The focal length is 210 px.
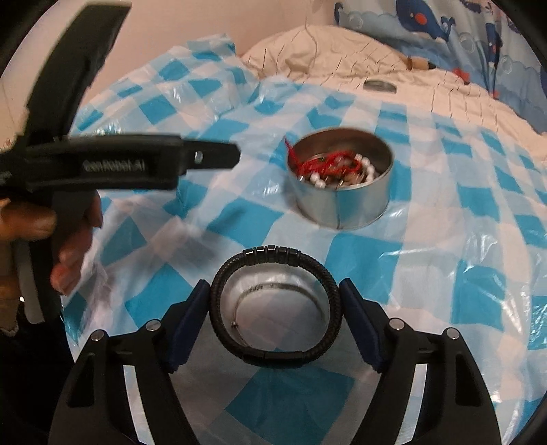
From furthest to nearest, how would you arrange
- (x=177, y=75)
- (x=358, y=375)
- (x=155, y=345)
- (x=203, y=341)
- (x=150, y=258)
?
(x=177, y=75), (x=150, y=258), (x=203, y=341), (x=358, y=375), (x=155, y=345)

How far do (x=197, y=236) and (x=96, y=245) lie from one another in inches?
5.05

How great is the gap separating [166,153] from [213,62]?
19.13 inches

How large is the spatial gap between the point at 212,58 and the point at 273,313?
21.93 inches

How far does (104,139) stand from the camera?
6.0 centimetres

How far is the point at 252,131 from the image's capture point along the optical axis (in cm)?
25.0

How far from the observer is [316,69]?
0.583 m

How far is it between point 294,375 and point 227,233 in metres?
0.133

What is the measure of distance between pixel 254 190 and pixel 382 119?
271 mm

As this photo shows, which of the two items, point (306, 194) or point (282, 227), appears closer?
point (306, 194)

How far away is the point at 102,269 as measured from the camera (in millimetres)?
151

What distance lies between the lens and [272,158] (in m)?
0.241

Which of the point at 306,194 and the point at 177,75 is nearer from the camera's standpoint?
the point at 306,194

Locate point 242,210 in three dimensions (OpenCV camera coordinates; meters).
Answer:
(-0.032, -0.019, 0.209)

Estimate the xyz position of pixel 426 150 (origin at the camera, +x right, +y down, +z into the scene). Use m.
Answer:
(0.208, -0.107, 0.218)

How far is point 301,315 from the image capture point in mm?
134

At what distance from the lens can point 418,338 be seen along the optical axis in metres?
0.060

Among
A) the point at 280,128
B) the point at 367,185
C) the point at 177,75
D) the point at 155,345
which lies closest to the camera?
the point at 155,345

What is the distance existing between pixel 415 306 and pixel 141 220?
27.4 cm

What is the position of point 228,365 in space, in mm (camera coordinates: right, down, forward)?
(-29, 85, 110)

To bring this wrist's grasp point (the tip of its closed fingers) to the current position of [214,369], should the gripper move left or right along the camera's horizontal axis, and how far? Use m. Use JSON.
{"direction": "left", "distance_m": 0.039}

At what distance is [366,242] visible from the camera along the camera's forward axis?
0.519 ft

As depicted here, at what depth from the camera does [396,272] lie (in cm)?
13.3

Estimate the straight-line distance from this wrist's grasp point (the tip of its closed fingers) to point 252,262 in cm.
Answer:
2.3

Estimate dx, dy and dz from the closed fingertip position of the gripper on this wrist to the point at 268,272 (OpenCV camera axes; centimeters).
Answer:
(-0.5, -0.5, 2.3)

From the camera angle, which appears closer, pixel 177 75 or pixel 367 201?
pixel 367 201

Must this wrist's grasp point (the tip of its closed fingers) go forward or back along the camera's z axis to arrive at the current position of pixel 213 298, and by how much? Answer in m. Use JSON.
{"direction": "back", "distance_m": 0.019}
